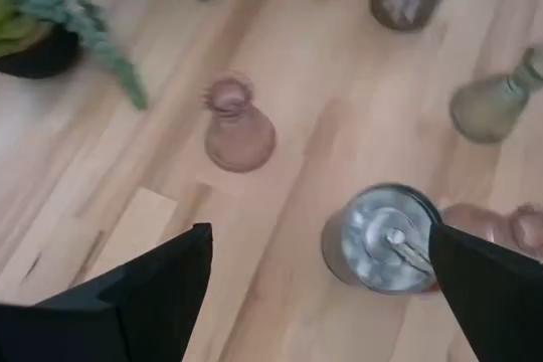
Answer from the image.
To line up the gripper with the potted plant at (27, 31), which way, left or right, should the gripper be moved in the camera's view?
Left.
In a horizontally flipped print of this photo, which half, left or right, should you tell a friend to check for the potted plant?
Right.
